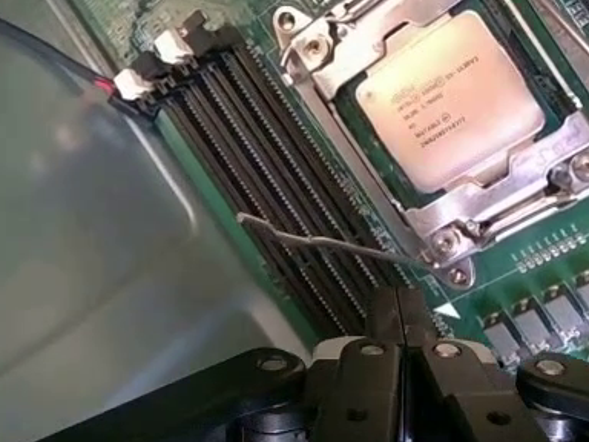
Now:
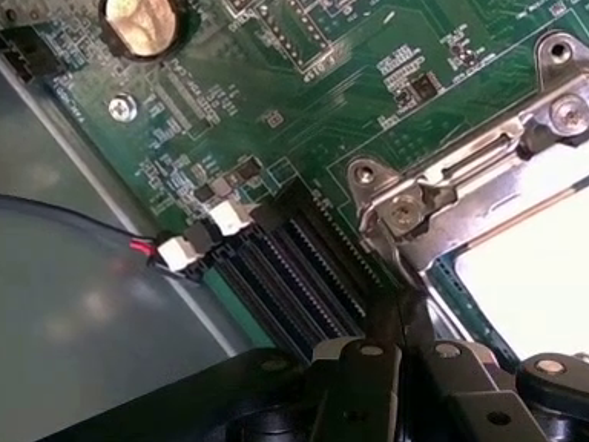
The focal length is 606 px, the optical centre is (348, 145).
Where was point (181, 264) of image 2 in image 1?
[133, 94]
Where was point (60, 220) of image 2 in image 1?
[36, 48]
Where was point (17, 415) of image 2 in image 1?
out of view
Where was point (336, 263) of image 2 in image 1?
[263, 101]
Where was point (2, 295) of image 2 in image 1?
out of view
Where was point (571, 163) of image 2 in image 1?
out of view
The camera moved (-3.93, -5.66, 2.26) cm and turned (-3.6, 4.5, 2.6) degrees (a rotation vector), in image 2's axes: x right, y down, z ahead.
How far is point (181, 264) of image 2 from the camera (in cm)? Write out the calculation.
In image 1: (133, 94)
Lens distortion: small
With the camera's turn undone = (133, 94) rotated by (3.6, -4.5, -2.6) degrees = (73, 64)
Parallax in y = 64 - 264 = -200 px
Pixels from centre = 64 - 145 = -81 px
Depth = (focal length * move down - pixels from centre * move ahead) / parallax = (606 * (-5.66) - (-81) * 2.26) / (-200) = (-3429.96 - (-183.06)) / (-200) = -3246.9 / (-200) = 16.2 cm
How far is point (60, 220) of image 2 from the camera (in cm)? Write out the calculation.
In image 1: (36, 48)
Lens distortion: small
With the camera's turn undone = (36, 48) rotated by (3.6, -4.5, -2.6) degrees = (-36, 19)
Parallax in y = 19 - 220 = -201 px
Pixels from centre = 19 - 145 = -126 px
Depth = (focal length * move down - pixels from centre * move ahead) / parallax = (606 * (-5.66) - (-126) * 2.26) / (-201) = (-3429.96 - (-284.76)) / (-201) = -3145.2 / (-201) = 15.6 cm
